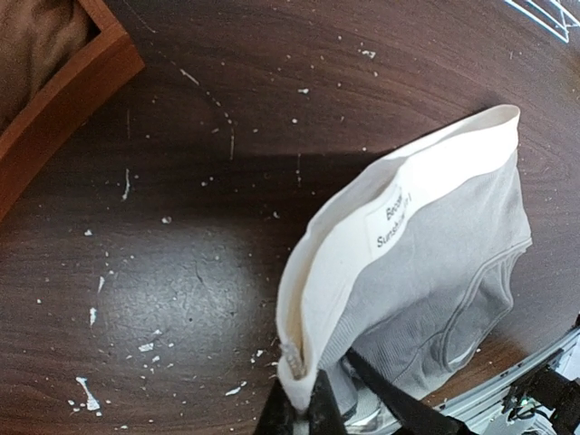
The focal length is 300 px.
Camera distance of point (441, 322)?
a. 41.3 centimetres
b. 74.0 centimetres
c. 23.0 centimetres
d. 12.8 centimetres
c
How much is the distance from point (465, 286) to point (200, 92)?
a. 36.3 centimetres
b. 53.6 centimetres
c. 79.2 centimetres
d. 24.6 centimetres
d
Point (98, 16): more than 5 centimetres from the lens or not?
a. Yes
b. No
a
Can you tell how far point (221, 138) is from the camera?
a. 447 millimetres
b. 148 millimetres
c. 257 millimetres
b
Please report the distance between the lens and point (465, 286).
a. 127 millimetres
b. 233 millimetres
b
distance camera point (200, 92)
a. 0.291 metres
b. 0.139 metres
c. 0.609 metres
b
